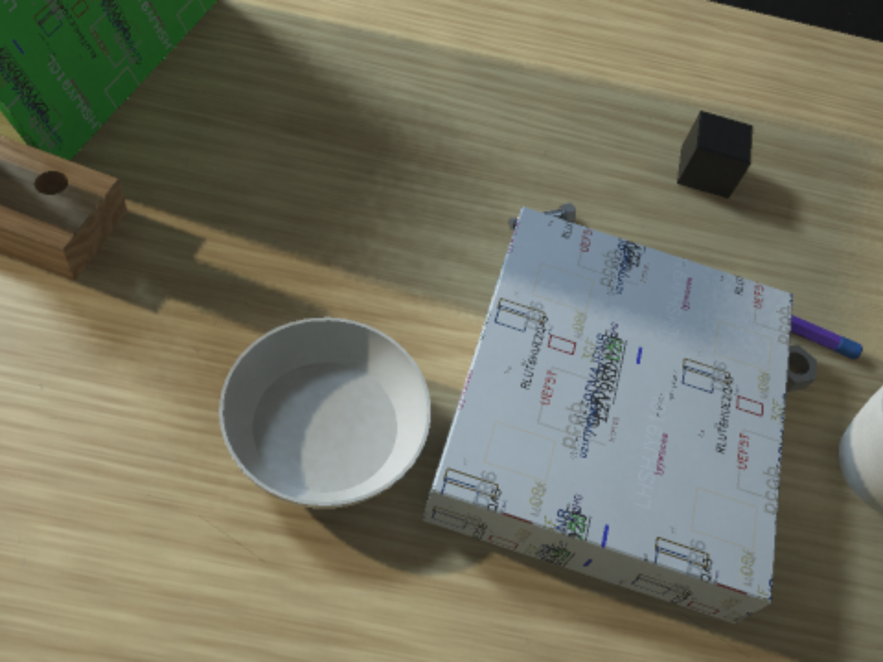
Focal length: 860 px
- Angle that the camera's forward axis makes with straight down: 33 deg
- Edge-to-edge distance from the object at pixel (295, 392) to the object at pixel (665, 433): 0.3 inches
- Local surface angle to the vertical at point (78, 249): 1 deg
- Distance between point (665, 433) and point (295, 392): 6.1 inches
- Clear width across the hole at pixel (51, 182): 0.6 inches
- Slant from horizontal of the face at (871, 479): 82 deg
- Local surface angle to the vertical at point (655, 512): 90 deg
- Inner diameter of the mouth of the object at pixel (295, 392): 3.2 inches
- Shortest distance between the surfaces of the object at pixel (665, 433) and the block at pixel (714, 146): 3.1 inches
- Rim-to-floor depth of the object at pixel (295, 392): 0.7 inches
